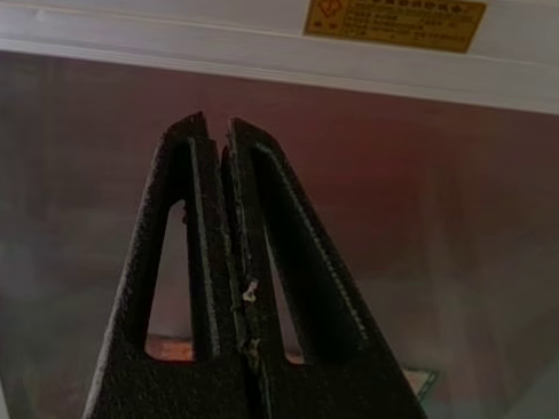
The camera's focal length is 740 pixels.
**Distance from camera to pixel (528, 418) minus distance to pixel (117, 63): what is it? Give it in inches.**
about 12.8 in

**Measured from the camera, is pixel (533, 352) farther than pixel (133, 17)? Reply YES or NO.**
YES

**Range to pixel (446, 31)? Give it in inches.**
about 16.6 in

**Check: pixel (111, 66) nearer than 40 in to camera? Reply YES or NO.**
YES

**what is distance of pixel (542, 208) to the camera
Give it in inches.**
about 21.1 in

